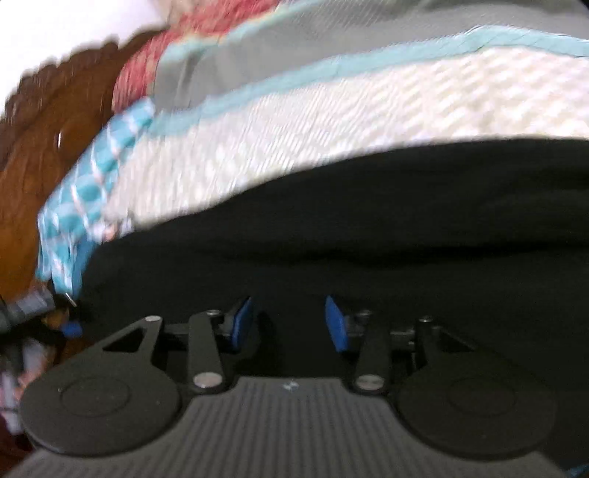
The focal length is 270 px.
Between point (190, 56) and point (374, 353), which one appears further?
point (190, 56)

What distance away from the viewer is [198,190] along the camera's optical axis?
36.2 centimetres

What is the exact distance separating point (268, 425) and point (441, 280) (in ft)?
0.380

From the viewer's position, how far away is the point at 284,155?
0.311 metres

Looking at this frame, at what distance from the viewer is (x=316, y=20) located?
1.649 feet

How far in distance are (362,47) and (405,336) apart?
50.1cm

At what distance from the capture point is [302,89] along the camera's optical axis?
15.70 inches

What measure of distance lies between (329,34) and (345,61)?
197 millimetres

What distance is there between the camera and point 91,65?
2.522ft

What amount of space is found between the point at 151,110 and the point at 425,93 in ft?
2.818

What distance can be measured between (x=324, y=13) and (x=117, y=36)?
1.090 metres

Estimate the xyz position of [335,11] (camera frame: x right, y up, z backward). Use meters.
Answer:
(0.108, 0.534, -0.469)

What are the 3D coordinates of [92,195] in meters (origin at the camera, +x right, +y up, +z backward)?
(-0.565, 0.127, -0.629)

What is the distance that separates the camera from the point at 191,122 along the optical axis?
0.641 m

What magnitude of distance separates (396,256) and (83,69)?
4.416 ft

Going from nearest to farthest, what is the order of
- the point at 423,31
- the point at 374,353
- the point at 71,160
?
the point at 374,353 < the point at 423,31 < the point at 71,160

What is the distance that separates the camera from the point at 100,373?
4.9 cm

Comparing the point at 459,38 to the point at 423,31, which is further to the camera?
the point at 423,31

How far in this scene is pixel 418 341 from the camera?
7.5 cm

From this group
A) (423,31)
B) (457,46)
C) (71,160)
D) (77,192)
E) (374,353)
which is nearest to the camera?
(374,353)

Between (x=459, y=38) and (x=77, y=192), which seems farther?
(x=77, y=192)

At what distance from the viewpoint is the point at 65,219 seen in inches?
22.80

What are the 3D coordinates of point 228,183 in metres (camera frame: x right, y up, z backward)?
(-0.076, 0.070, -0.333)
